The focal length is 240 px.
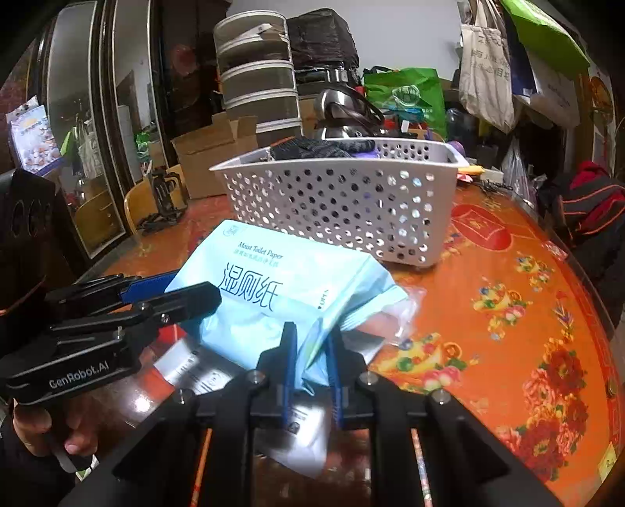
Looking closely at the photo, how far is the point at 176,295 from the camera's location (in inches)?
4.69

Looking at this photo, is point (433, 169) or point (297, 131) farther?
point (297, 131)

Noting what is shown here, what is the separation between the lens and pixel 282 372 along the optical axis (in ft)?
0.274

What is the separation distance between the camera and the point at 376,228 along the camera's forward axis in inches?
9.11

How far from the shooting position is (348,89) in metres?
0.399

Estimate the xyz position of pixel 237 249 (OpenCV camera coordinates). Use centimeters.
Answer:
(-4.7, -1.3, 15.4)

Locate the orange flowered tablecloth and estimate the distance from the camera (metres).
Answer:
(507, 311), 0.177 metres

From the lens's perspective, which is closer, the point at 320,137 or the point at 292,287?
the point at 292,287

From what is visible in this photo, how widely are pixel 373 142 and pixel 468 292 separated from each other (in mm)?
227

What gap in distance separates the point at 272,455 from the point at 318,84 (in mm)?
1140

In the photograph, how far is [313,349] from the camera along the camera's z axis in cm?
11.4

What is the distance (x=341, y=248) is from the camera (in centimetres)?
14.1

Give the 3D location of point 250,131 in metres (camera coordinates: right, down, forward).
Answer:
(-0.157, -0.365, 0.553)

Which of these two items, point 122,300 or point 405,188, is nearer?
point 122,300

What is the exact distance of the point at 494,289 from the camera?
0.674 ft

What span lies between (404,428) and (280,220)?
25.5cm

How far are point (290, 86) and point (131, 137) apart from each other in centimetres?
109.2

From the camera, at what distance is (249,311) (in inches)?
5.34
